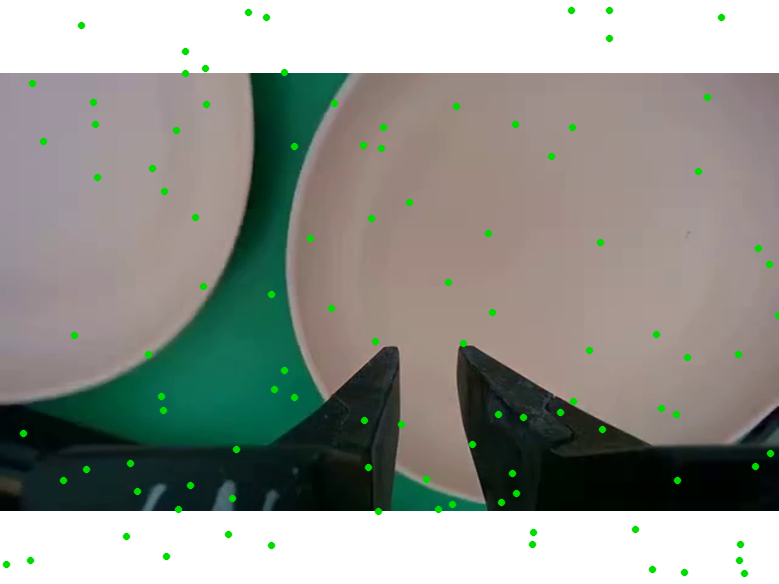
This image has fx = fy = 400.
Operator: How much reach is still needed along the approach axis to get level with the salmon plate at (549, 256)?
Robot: Approx. 0.067 m.
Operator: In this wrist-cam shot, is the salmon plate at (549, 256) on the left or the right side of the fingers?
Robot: Right.
